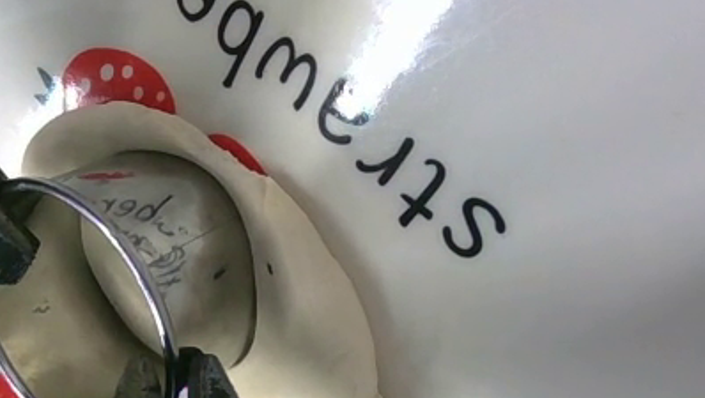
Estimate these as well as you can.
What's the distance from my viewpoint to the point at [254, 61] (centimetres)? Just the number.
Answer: 14.4
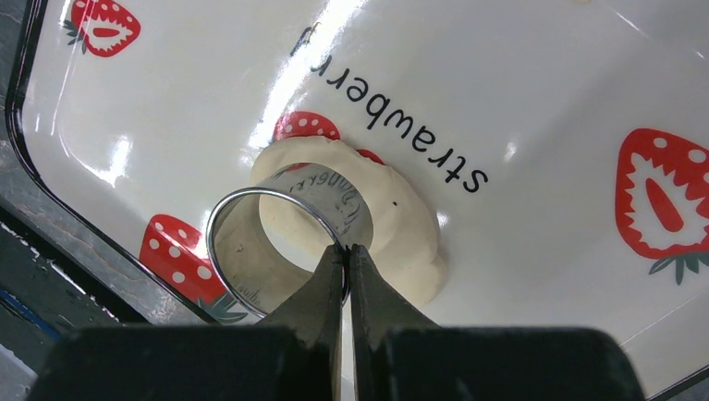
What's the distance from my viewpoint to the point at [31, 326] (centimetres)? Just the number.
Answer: 30.5
